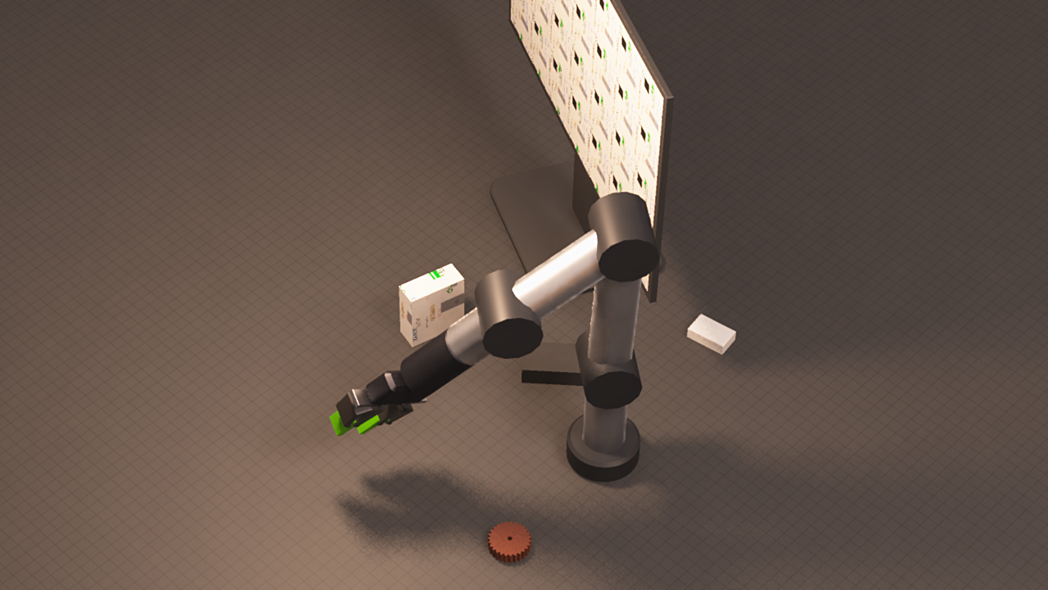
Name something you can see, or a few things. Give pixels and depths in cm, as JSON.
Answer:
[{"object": "block", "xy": [711, 333], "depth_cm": 283.9}, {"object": "monitor", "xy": [597, 121], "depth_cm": 275.3}]

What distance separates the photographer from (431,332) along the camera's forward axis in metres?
2.839

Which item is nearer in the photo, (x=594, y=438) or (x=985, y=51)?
(x=594, y=438)

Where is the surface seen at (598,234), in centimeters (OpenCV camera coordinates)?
(7.7, -6.3, 244.3)

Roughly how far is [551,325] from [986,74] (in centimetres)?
75.8

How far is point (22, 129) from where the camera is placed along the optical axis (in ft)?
10.125

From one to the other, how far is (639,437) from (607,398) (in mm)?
126

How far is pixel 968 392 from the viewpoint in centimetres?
280.5

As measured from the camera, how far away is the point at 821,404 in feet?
9.149

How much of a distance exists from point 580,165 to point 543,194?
11.2cm

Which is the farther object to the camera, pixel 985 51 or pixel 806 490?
pixel 985 51

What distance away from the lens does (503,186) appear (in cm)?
301.4

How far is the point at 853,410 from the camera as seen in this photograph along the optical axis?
278.2cm

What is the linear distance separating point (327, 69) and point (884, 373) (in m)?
0.882

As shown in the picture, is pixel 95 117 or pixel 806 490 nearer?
pixel 806 490

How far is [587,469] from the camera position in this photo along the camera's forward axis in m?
2.690

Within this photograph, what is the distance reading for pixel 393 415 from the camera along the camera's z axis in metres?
2.611

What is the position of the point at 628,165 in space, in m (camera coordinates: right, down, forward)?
(0.119, -0.147, 2.671)
